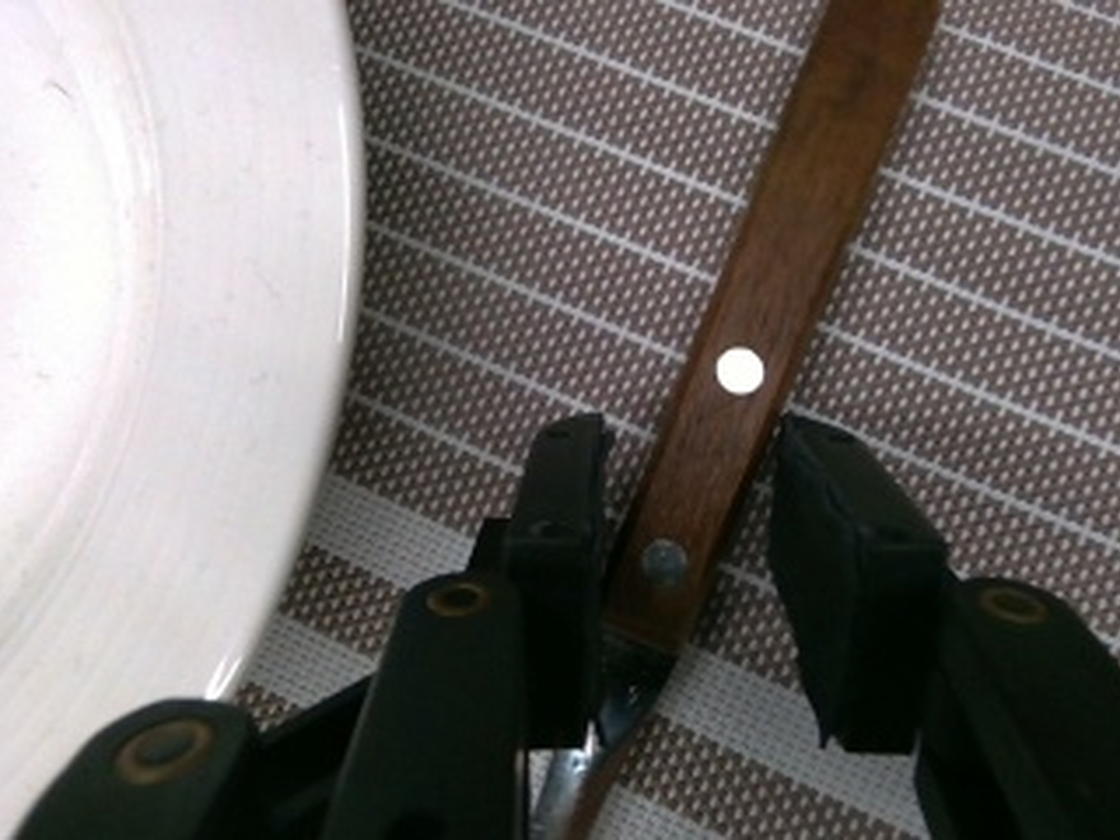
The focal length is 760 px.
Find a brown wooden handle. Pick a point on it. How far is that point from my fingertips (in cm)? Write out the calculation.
Where the fingertips would meet: pixel (675, 464), depth ≈ 11.2 cm
Brown wooden handle: pixel (848, 92), depth ≈ 9.4 cm
Ahead = object depth − fingertip depth = 9.4 − 11.2 = -1.8 cm
Right of the fingertips ≈ 2.0 cm
Down from the fingertips ≈ -4.7 cm
Distance = √(ahead² + right² + down²) = √((-1.8)² + 2.0² + (-4.7)²) = 5.4 cm
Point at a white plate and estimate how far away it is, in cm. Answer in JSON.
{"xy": [117, 176], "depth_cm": 11.8}
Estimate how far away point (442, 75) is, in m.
0.125
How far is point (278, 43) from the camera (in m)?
0.092
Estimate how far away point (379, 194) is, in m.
0.124
